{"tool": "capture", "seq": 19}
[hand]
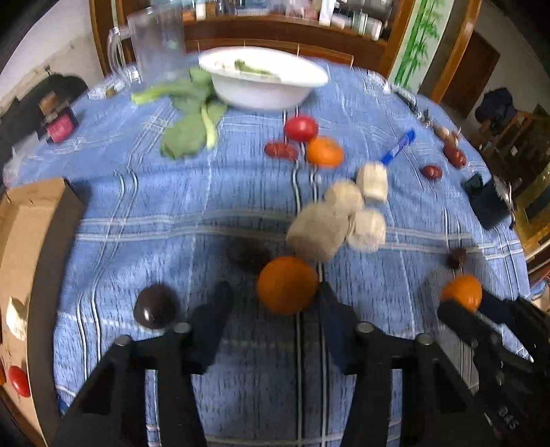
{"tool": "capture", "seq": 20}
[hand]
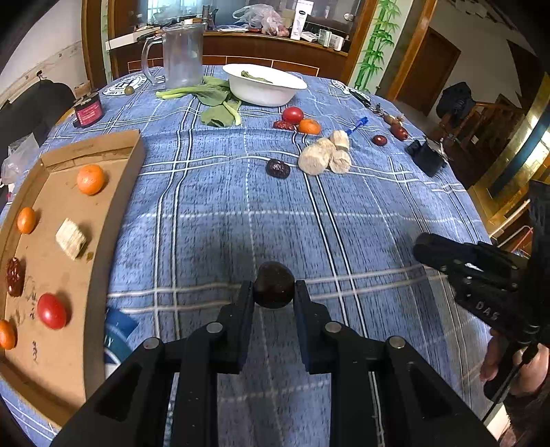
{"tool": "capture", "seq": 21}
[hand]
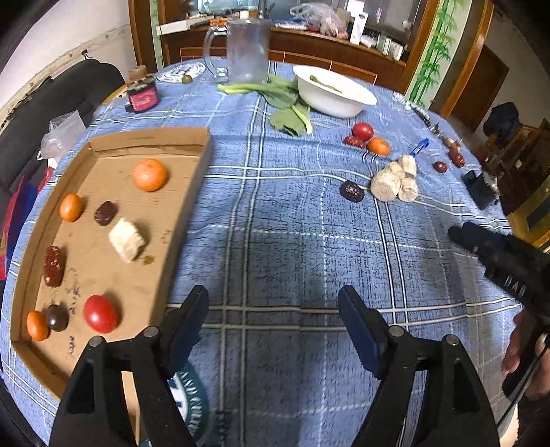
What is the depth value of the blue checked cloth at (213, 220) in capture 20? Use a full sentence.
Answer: The blue checked cloth at (213, 220) in capture 20 appears at a camera distance of 7.4 inches.
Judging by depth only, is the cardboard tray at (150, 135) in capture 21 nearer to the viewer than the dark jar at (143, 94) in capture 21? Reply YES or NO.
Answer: YES
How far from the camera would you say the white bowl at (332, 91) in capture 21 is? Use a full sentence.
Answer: Seen from the camera, the white bowl at (332, 91) in capture 21 lies at a depth of 9.6 inches.
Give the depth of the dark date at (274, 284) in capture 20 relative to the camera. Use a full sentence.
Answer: The dark date at (274, 284) in capture 20 appears at a camera distance of 4.4 inches.
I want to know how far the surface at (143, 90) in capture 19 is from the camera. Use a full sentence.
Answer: In camera coordinates, the surface at (143, 90) in capture 19 has a depth of 9.1 inches.
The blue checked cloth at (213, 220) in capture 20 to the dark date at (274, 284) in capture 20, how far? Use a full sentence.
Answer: The real-world distance between the blue checked cloth at (213, 220) in capture 20 and the dark date at (274, 284) in capture 20 is approximately 4.0 inches.
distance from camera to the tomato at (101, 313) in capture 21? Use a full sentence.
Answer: Looking through the camera, the tomato at (101, 313) in capture 21 is about 4.4 inches away.
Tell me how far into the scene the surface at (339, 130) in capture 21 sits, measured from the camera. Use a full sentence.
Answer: Measured from the camera, the surface at (339, 130) in capture 21 is 11.3 inches away.
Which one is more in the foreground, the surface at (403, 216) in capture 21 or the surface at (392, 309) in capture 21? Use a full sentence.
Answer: In the comparison between the surface at (403, 216) in capture 21 and the surface at (392, 309) in capture 21, the closer to the camera is the surface at (392, 309) in capture 21.
